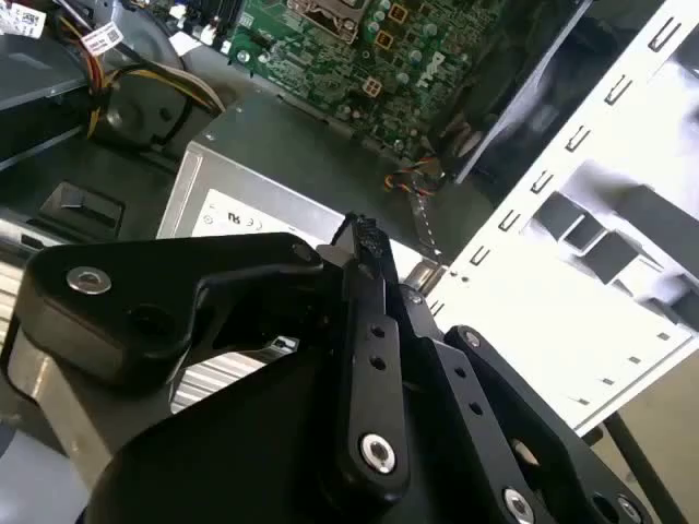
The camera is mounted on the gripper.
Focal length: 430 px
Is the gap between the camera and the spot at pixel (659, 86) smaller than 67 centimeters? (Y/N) Y
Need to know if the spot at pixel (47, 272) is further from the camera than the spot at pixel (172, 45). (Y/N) N
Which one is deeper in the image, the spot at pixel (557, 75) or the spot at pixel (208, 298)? the spot at pixel (557, 75)
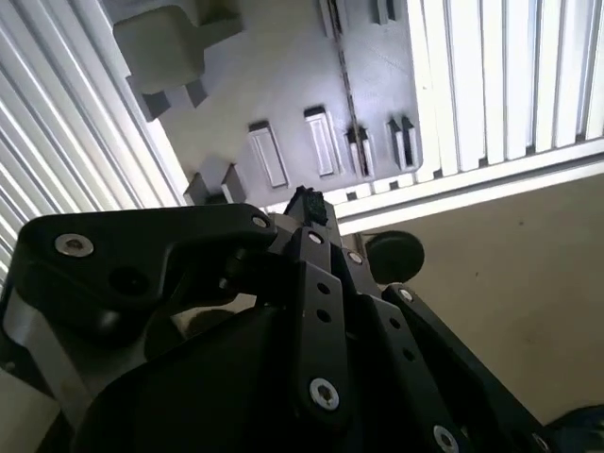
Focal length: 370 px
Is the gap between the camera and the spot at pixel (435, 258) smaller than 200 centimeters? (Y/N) Y
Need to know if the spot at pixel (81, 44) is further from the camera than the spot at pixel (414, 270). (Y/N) N
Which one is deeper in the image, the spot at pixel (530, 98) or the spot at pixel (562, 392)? the spot at pixel (562, 392)
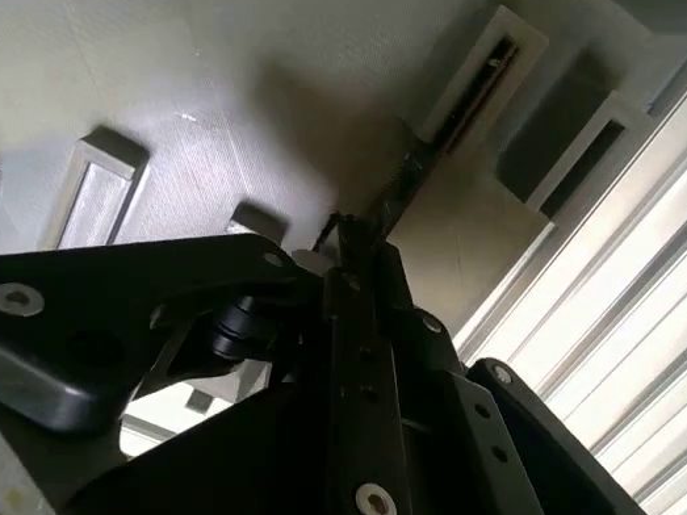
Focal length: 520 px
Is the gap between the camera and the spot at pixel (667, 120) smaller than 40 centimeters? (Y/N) Y
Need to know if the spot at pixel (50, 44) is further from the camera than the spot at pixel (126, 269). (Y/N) Y
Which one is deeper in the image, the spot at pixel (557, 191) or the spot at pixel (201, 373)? the spot at pixel (557, 191)
